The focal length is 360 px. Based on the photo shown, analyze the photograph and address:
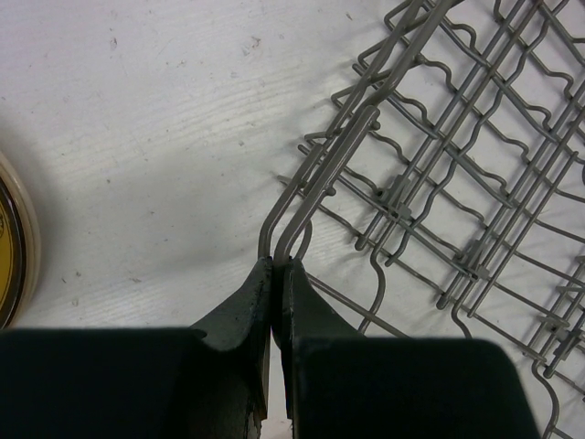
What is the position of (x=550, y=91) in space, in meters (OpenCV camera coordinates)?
(0.182, -0.094, 0.253)

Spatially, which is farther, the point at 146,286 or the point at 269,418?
the point at 269,418

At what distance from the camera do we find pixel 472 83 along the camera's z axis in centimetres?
23.6

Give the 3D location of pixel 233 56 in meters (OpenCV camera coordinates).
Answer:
(-0.036, -0.093, 0.198)

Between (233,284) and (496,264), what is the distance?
0.196 metres

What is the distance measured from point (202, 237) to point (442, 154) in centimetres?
16.6

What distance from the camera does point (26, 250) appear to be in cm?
16.9

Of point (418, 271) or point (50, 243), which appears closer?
point (50, 243)

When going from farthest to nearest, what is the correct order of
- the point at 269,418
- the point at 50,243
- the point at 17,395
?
1. the point at 269,418
2. the point at 50,243
3. the point at 17,395

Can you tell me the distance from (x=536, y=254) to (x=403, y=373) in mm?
303

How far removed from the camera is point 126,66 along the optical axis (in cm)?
18.5

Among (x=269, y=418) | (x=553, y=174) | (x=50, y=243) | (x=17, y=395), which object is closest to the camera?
(x=17, y=395)

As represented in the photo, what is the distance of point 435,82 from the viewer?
229 millimetres

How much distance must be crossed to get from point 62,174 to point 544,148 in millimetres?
313

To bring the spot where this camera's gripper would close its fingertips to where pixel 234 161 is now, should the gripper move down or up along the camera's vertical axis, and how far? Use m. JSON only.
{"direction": "up", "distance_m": 0.060}

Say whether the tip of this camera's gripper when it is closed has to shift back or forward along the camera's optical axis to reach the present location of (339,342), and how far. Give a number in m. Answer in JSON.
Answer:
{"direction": "back", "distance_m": 0.114}

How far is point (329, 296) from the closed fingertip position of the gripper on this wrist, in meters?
0.097

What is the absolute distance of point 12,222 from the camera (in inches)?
6.45

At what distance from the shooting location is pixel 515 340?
0.941 feet

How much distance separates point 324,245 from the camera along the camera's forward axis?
0.229 metres

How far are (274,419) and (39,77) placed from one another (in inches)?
9.63

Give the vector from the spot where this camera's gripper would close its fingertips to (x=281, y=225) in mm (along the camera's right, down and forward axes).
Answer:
(-2, -23, 70)

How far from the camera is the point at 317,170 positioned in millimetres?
206

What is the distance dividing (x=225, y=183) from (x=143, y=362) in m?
0.181

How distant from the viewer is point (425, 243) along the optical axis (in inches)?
9.58

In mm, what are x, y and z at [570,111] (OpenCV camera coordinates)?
(200, -81, 258)
